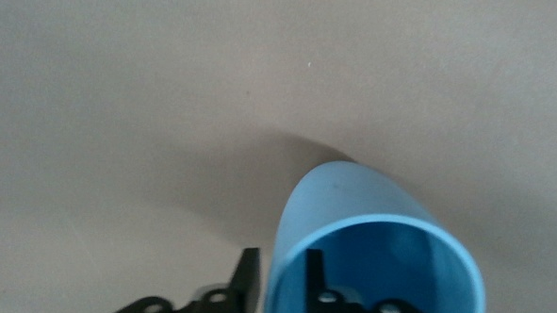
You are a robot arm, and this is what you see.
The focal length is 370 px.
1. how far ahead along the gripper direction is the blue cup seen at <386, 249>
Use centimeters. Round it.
4
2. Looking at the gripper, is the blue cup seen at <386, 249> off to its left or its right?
right
